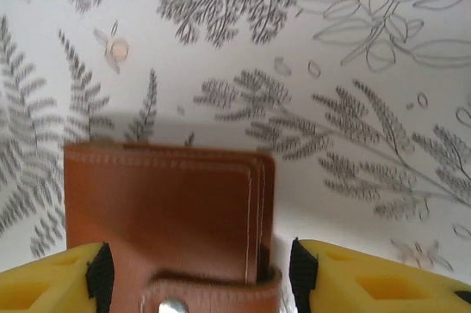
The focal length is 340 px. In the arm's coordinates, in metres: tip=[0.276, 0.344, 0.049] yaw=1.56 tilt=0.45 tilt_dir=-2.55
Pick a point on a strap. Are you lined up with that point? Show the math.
Strap: at (213, 301)
Going straight down, the gripper lands at: (214, 236)
Gap right in the picture ≈ 0.000 m
Gap up in the picture ≈ -0.021 m
Picture right, in the arm's axes = (cos(yaw), sin(yaw)) = (cos(1.56), sin(1.56)) = (0.011, 1.000)
Picture up, in the arm's axes = (-sin(yaw), cos(yaw)) = (-1.000, 0.011)
Move = gap right × picture right + gap up × picture up = 0.000 × (0.011, 1.000) + (-0.021) × (-1.000, 0.011) = (0.021, 0.000) m
Goal = tip + move = (0.276, 0.344) + (0.021, 0.000) = (0.297, 0.344) m
Length of the move = √(0.021² + 0.000²) = 0.021 m
Lined up (within 0.02 m)? 0.021 ≥ 0.02, so no
